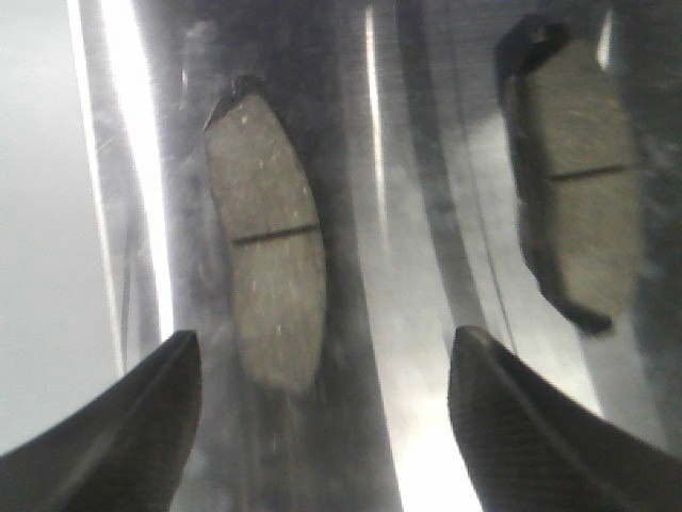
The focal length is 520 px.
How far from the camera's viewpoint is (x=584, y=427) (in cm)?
7.5

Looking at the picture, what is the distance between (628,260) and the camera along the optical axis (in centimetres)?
19.7

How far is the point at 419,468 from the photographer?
0.20m

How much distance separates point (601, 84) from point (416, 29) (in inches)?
2.90

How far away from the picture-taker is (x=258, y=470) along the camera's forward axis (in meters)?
0.19

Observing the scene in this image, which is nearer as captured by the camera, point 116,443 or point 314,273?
point 116,443

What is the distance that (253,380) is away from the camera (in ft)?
0.62

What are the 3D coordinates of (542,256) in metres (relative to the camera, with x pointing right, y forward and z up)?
(0.080, 0.195, -0.008)

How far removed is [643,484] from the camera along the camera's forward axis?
6.0cm

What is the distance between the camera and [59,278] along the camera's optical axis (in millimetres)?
191

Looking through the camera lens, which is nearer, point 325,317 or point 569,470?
point 569,470

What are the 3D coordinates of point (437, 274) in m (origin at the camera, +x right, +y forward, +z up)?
(0.041, 0.197, -0.015)

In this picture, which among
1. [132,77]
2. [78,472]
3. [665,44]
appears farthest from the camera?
[665,44]

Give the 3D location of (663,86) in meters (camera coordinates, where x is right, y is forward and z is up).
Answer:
(0.131, 0.205, 0.057)

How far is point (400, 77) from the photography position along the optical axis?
0.19 meters

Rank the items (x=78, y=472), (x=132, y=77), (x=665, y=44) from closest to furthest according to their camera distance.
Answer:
(x=78, y=472)
(x=132, y=77)
(x=665, y=44)

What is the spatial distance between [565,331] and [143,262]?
0.16 metres

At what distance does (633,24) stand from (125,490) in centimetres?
22.7

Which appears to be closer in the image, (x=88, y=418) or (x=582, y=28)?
(x=88, y=418)

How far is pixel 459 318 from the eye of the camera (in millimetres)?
198

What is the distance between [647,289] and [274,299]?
0.479 ft

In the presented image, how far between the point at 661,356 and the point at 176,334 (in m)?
0.19

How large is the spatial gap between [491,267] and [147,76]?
0.467ft
